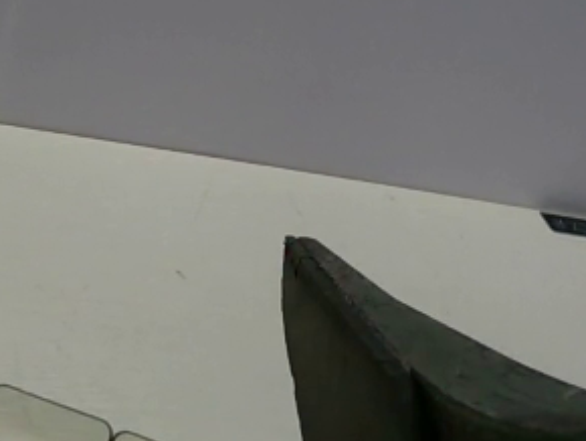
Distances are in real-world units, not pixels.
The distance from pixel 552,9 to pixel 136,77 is 40.0 cm.
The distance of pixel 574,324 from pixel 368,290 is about 78.9 cm.
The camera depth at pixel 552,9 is 79.6 cm.
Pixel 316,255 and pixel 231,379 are 50.0 cm apart.
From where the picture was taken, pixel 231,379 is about 61.6 cm away.
